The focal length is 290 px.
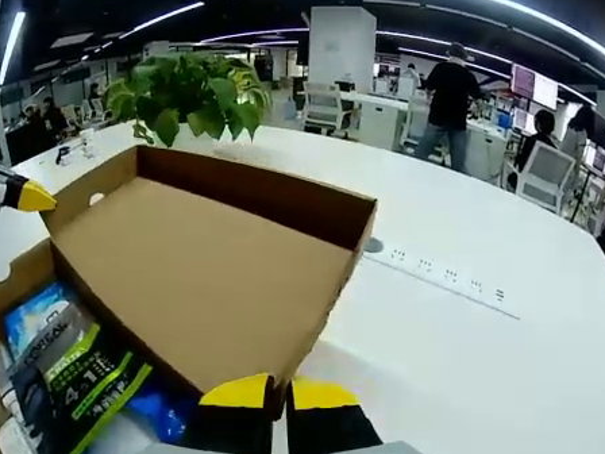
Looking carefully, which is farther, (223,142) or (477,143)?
(477,143)

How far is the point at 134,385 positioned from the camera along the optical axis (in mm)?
133

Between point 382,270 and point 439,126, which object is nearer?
point 382,270

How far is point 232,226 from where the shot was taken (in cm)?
23.1

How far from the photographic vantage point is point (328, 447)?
0.187 feet

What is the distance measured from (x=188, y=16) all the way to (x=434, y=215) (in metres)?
6.52

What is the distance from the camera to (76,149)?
819 millimetres

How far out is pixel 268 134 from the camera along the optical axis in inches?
38.36

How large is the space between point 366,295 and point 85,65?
7266mm

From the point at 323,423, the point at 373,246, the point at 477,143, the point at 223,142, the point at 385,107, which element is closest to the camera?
the point at 323,423

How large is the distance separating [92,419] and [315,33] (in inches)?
237.75

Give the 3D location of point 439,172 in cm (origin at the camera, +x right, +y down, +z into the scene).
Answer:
(40.8, -16.8, 76.9)

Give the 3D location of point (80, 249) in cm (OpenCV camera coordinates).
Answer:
(-21.3, 1.7, 21.4)

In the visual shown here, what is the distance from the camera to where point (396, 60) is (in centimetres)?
500.8

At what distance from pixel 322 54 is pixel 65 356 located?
19.190ft

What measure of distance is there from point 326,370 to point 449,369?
0.415 ft

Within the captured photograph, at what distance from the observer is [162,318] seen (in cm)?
16.1

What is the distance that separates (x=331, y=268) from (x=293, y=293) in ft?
0.11

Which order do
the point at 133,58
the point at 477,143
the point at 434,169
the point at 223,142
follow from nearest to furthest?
the point at 434,169 → the point at 223,142 → the point at 477,143 → the point at 133,58

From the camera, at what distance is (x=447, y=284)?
343 mm

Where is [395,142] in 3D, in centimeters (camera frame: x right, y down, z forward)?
(98.2, -90.0, 281.7)

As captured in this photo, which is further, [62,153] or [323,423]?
[62,153]

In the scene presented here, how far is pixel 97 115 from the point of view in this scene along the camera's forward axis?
4370 mm
